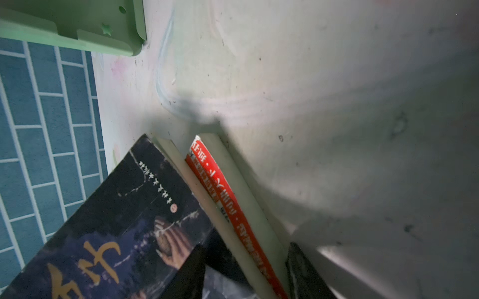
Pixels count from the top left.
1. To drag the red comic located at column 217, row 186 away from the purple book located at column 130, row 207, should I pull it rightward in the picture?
yes
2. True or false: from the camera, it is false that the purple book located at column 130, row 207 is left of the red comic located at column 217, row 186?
false
